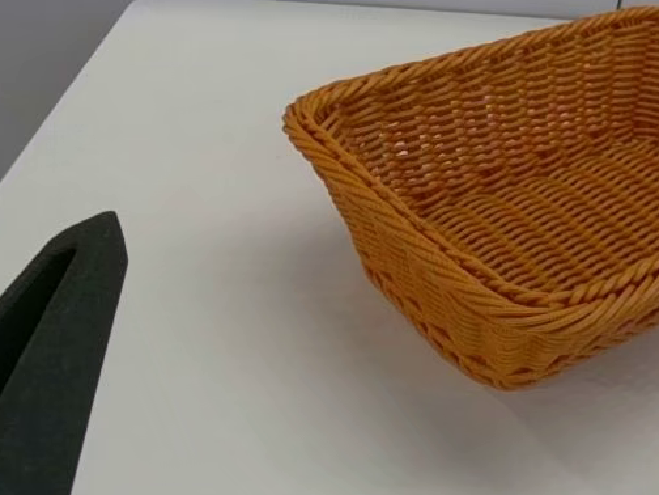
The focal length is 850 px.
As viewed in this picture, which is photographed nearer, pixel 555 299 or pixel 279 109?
pixel 555 299

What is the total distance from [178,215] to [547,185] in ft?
0.72

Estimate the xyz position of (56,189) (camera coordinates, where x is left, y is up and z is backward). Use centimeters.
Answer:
(15.3, 3.2, -49.0)

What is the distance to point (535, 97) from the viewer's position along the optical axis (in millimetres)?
502

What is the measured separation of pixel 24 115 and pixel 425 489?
0.59 metres

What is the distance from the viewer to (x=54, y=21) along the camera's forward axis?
729mm

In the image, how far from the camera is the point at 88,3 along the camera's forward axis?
716 millimetres

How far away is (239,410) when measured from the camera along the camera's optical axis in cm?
36.8

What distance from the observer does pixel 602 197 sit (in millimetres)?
499

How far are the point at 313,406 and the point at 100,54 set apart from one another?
0.35m

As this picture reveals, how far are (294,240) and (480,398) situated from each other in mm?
141

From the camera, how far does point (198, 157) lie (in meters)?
0.52

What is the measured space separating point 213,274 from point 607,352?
0.658 feet

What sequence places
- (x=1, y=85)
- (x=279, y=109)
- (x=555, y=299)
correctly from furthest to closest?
(x=1, y=85)
(x=279, y=109)
(x=555, y=299)

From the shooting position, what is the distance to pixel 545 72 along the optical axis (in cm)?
49.8

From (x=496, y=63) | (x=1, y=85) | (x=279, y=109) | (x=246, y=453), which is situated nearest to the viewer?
(x=246, y=453)

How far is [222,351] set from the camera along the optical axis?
39.6 cm

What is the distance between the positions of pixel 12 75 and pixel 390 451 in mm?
563

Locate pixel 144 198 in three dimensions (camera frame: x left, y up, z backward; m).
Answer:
(0.103, 0.027, -0.486)

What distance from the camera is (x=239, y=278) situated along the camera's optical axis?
434mm

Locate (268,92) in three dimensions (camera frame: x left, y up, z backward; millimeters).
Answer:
(40, 105, -582)

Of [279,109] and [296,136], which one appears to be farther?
[279,109]

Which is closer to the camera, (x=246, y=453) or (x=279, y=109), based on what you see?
(x=246, y=453)
